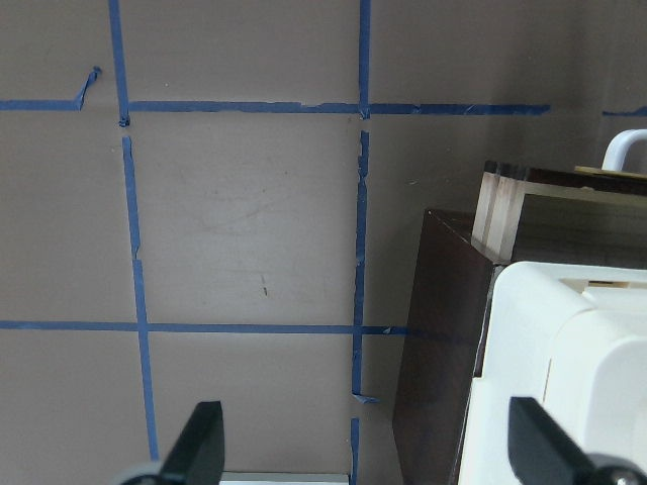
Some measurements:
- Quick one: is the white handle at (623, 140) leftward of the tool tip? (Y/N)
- N
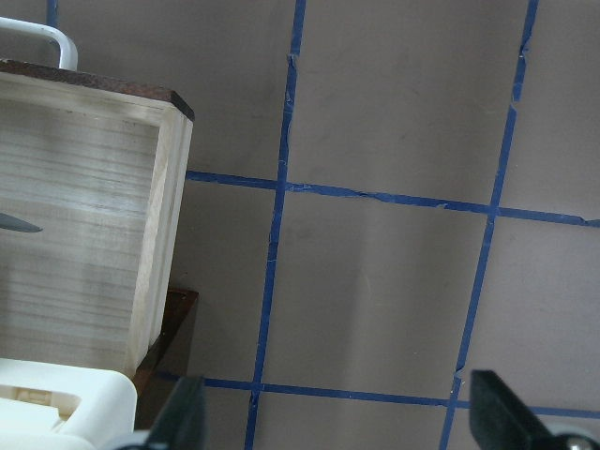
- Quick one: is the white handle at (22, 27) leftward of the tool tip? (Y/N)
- Y
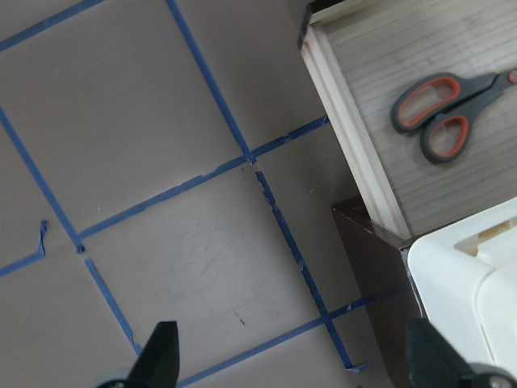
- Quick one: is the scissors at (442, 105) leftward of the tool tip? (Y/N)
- N
